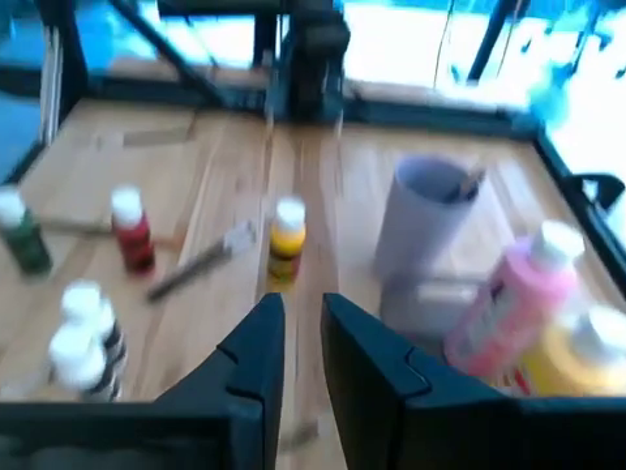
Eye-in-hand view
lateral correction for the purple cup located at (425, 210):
Right 0.122 m
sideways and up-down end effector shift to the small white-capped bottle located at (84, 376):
Left 0.139 m; down 0.140 m
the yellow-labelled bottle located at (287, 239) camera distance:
0.389 m
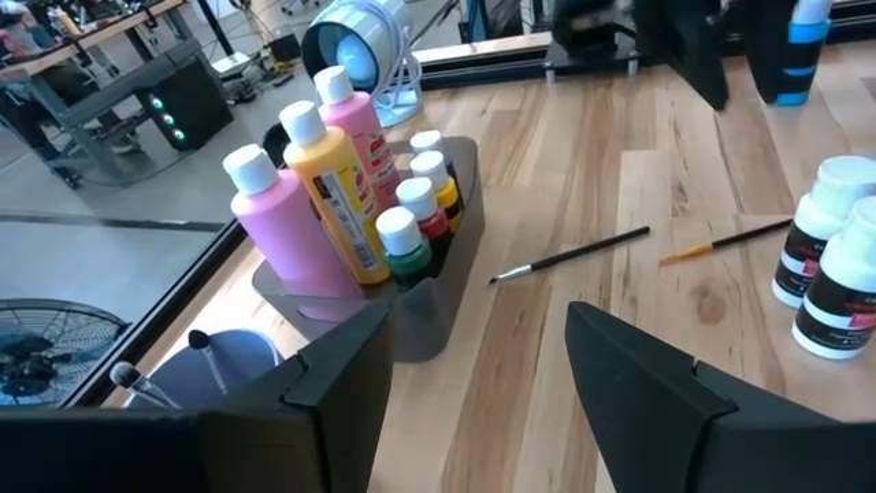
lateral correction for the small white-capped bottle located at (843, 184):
Right 0.198 m
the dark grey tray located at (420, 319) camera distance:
0.300 m
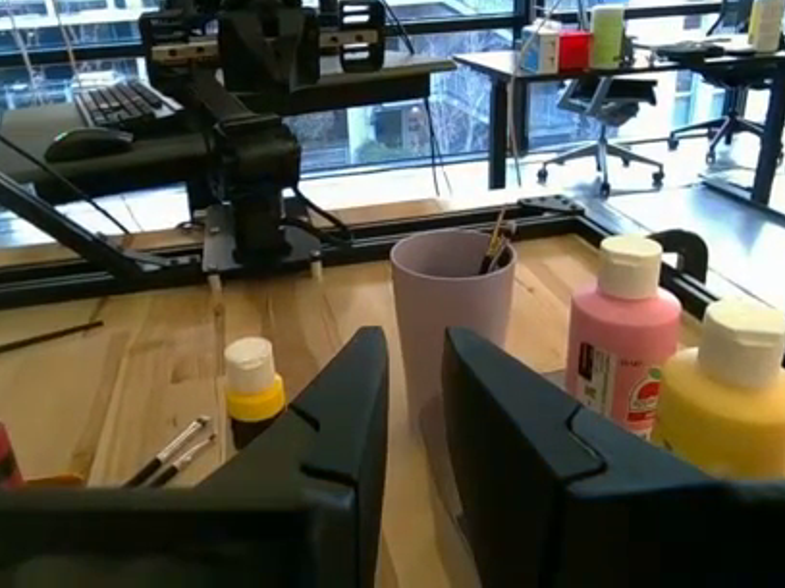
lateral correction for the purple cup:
Right 0.037 m
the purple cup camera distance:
0.350 m
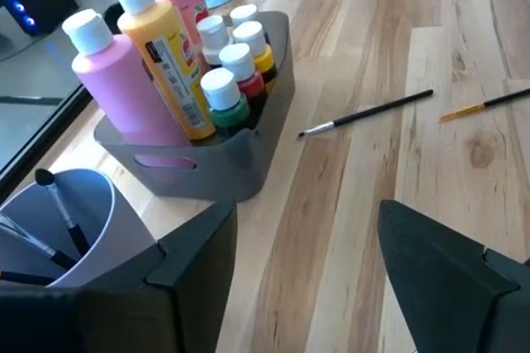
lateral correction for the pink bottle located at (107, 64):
Left 0.131 m
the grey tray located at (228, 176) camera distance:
0.298 m
